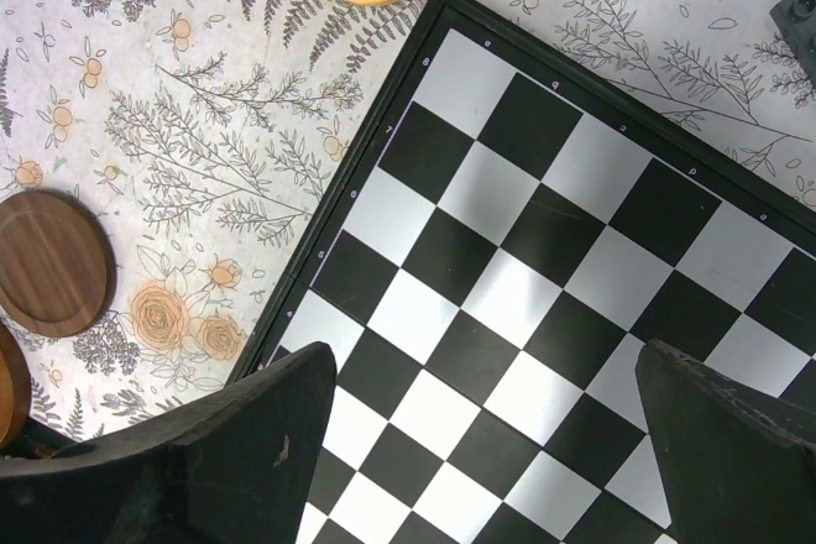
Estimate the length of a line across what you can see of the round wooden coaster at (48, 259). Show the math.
True size ≈ 8.9 cm
Edge pixels: (6, 199), (89, 324)
Apparent size = √((89 − 6)² + (324 − 199)²) = 150 px
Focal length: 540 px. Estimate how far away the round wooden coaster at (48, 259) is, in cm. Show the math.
Depth = focal length × true size / apparent size = 540 × 8.9 / 150 = 32.0 cm
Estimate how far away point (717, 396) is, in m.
0.100
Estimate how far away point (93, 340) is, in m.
0.331
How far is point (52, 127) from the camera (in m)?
0.311
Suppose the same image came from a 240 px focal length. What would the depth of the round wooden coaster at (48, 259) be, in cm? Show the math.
Depth = focal length × true size / apparent size = 240 × 8.9 / 150 = 14.2 cm
